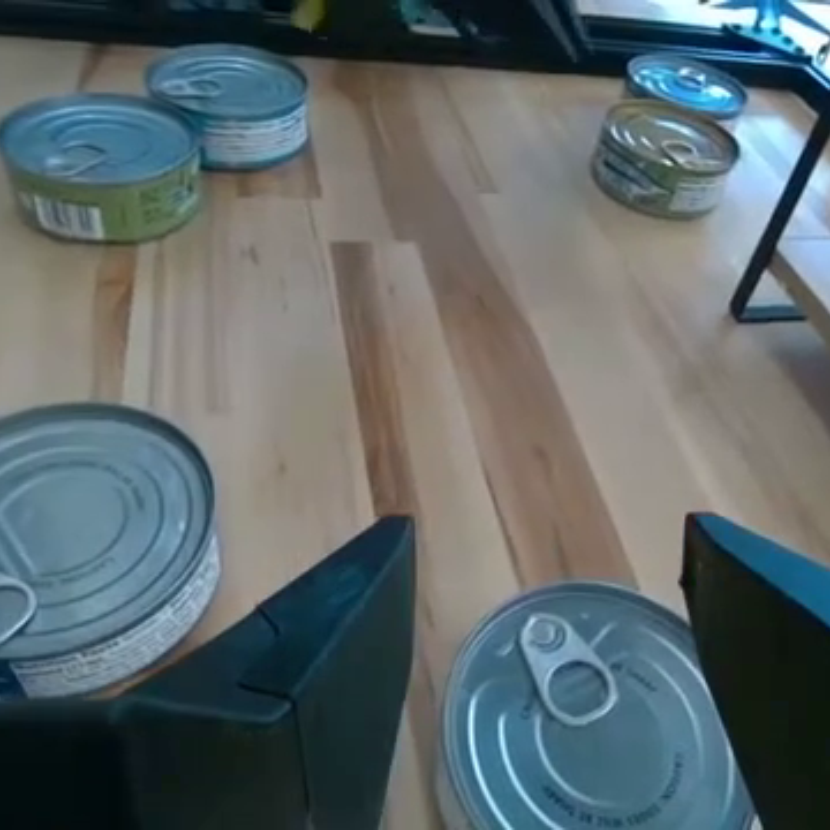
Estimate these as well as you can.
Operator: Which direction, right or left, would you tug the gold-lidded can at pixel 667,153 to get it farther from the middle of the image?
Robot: right
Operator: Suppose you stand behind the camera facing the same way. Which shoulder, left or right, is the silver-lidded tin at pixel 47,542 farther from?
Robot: right
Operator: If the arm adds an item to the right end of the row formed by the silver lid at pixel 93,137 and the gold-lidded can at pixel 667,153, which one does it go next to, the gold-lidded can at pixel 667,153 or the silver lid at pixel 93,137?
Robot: the gold-lidded can
